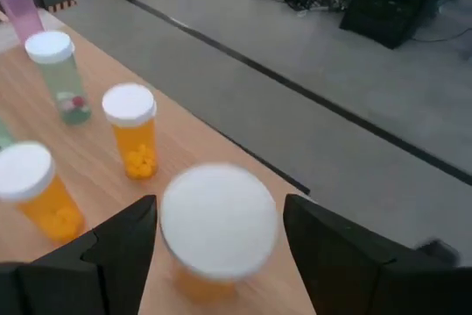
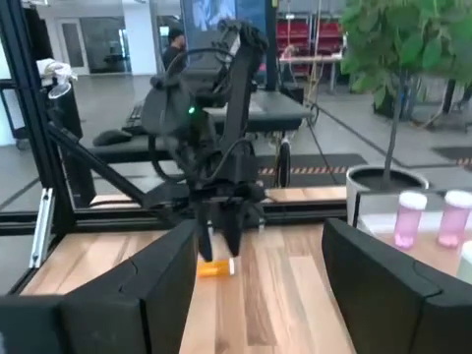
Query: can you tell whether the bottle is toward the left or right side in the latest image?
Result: right
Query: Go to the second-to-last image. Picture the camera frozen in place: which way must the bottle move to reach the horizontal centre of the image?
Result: right
